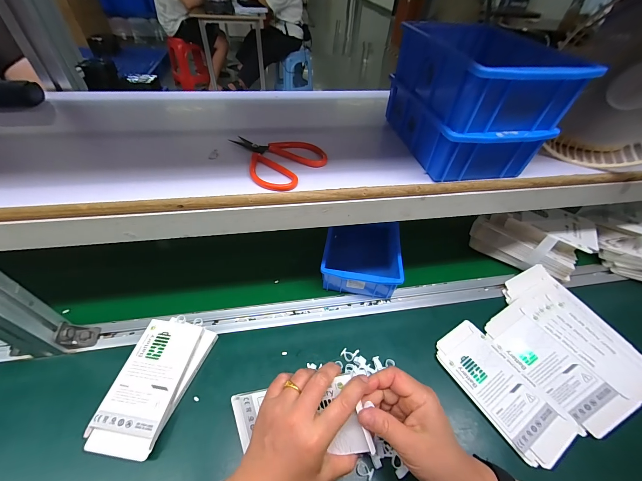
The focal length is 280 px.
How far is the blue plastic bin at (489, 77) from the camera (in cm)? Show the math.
Edges: (396, 64), (605, 73)
Physical span across the line of sight: about 24.4 cm
Span in pixels = sqrt((605 - 396)^2 + (73 - 64)^2) = 209 px
Depth = focal length * physical span / span in pixels = 280 * 24.4 / 209 = 32.7 cm
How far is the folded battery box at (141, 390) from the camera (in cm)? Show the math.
Edges: (186, 322), (109, 456)
Physical span across the line of sight: about 20.1 cm
Span in pixels = sqrt((186 - 109)^2 + (456 - 322)^2) = 155 px
Depth = focal length * physical span / span in pixels = 280 * 20.1 / 155 = 36.3 cm
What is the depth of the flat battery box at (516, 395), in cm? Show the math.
Edges: (443, 336), (562, 456)
Physical span across the line of sight: about 24.0 cm
Span in pixels = sqrt((562 - 443)^2 + (456 - 336)^2) = 169 px
Depth = focal length * physical span / span in pixels = 280 * 24.0 / 169 = 39.8 cm
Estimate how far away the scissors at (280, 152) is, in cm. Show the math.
Edges: (230, 142), (323, 150)
Physical span across the line of sight: about 11.5 cm
Span in pixels = sqrt((323 - 230)^2 + (150 - 142)^2) = 93 px
Depth = focal length * physical span / span in pixels = 280 * 11.5 / 93 = 34.6 cm
